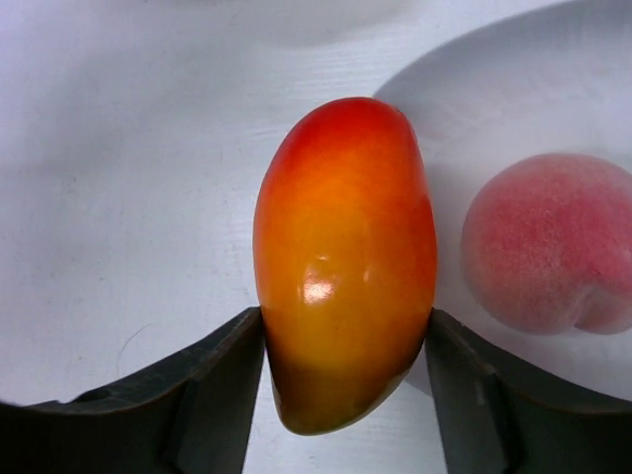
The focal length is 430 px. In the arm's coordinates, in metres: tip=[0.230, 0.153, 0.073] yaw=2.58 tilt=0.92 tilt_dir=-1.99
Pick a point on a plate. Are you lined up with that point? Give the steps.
Plate: at (566, 87)
Going straight down, the gripper lands at: (344, 316)
Error right in the image: about 0.092 m
Error up in the image: about 0.099 m
Image right, in the arm's axes = (cos(yaw), sin(yaw)) = (cos(2.58), sin(2.58)) = (-0.846, 0.533)
Image up, in the arm's axes = (-sin(yaw), cos(yaw)) = (-0.533, -0.846)
Move = error right * image right + error up * image up = 0.092 * (-0.846, 0.533) + 0.099 * (-0.533, -0.846) = (-0.131, -0.035) m
Goal = tip + move = (0.230, 0.153) + (-0.131, -0.035) = (0.099, 0.118) m
Distance to move = sqrt((-0.131)^2 + (-0.035)^2) = 0.136 m
Lined up (within 0.02 m)? 0.136 >= 0.02, so no
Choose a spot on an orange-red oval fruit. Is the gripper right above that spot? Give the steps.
Orange-red oval fruit: at (346, 261)
Going straight down, the gripper lands at: (344, 316)
Error right in the image: about 0.006 m
Error up in the image: about 0.018 m
Image right, in the arm's axes = (cos(yaw), sin(yaw)) = (cos(2.58), sin(2.58)) = (-0.846, 0.533)
Image up, in the arm's axes = (-sin(yaw), cos(yaw)) = (-0.533, -0.846)
Move = error right * image right + error up * image up = 0.006 * (-0.846, 0.533) + 0.018 * (-0.533, -0.846) = (-0.015, -0.012) m
Goal = tip + move = (0.230, 0.153) + (-0.015, -0.012) = (0.215, 0.141) m
Distance to move = sqrt((-0.015)^2 + (-0.012)^2) = 0.019 m
Lined up (within 0.02 m)? 0.019 < 0.02, so yes
